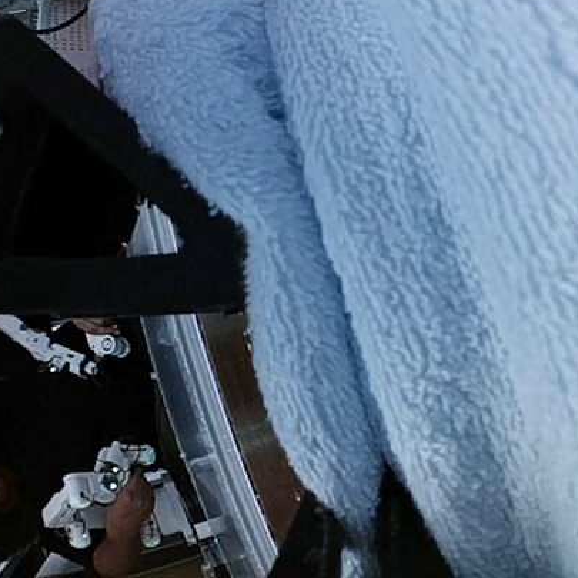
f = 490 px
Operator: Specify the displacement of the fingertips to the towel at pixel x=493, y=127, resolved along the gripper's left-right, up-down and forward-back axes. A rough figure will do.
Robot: The towel at pixel x=493, y=127 is 1 centimeter right, 8 centimeters up and 1 centimeter back.
